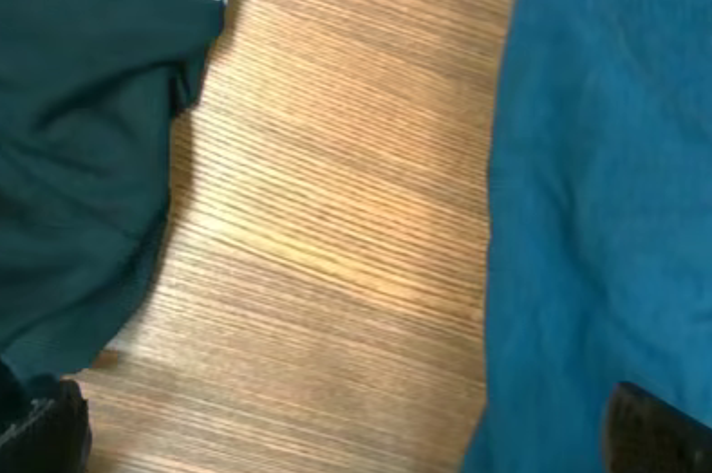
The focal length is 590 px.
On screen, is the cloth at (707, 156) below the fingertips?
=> no
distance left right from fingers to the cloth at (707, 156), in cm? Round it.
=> right by 15 cm
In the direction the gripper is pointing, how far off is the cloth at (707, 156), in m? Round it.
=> 0.16 m
